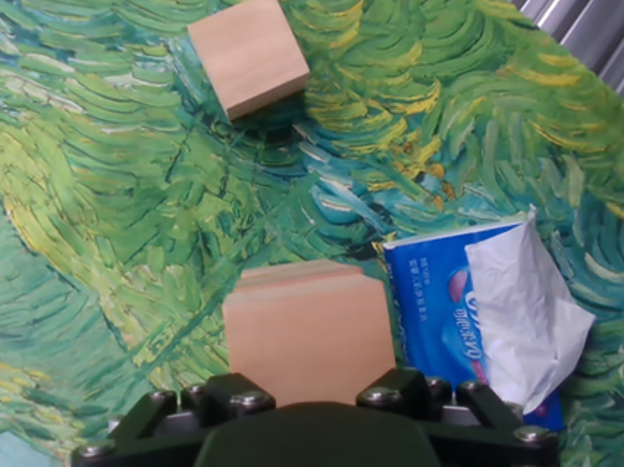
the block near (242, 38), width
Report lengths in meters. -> 0.061 meters
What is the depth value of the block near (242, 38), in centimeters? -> 42.6 centimeters
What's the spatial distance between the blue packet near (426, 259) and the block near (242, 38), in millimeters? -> 188 millimeters
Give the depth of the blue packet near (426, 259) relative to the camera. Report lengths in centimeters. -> 44.3 centimeters
